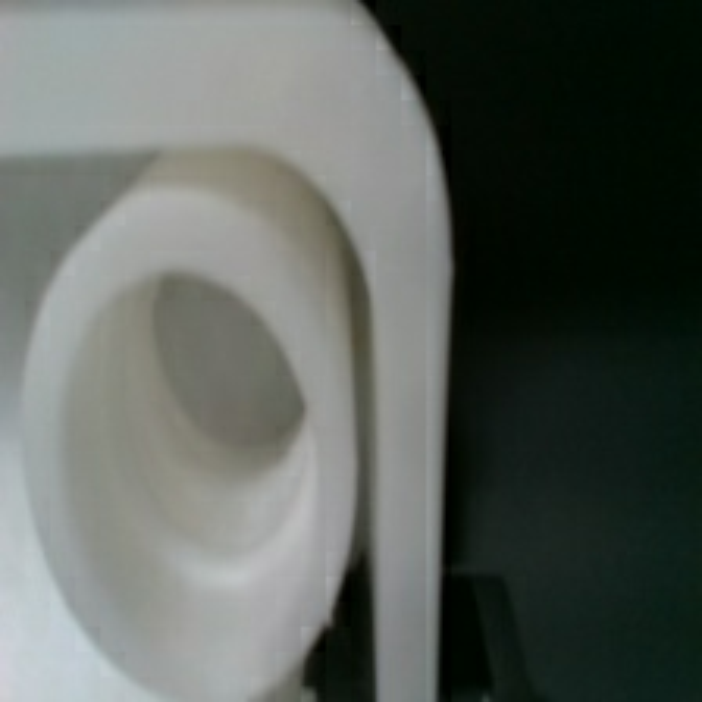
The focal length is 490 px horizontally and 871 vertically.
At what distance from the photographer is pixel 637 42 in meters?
0.075
